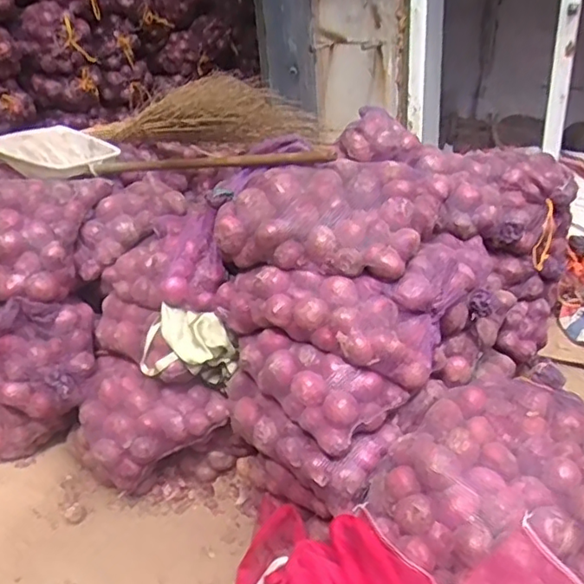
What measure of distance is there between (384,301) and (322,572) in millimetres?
625

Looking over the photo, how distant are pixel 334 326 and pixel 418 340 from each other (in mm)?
223

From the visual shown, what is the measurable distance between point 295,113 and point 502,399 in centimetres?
112.3

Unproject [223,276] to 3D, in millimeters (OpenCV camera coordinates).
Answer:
(-199, -44, 1721)

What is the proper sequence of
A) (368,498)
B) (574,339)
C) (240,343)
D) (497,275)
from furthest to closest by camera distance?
(574,339) → (497,275) → (240,343) → (368,498)

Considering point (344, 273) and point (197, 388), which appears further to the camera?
point (197, 388)

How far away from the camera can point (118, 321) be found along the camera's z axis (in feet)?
6.403

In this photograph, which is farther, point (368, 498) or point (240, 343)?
point (240, 343)

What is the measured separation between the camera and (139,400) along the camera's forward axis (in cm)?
183.6

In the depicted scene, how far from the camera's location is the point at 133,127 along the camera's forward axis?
7.375 feet

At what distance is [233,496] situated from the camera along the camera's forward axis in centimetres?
193.8

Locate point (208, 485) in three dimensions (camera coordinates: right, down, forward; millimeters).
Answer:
(-277, 642, 1971)

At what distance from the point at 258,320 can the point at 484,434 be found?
62.2cm

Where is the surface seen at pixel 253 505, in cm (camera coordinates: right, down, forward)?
(-12.0, 66.7, 185.8)

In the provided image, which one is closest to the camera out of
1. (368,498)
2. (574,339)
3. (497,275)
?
(368,498)

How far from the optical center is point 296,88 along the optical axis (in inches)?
103.92

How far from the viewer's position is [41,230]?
1839 millimetres

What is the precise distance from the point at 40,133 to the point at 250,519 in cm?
157.4

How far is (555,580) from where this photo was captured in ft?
3.791

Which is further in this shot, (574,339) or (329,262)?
(574,339)

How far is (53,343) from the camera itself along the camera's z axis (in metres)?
1.900

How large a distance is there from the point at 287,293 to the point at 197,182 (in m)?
1.077

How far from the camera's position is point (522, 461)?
1296mm
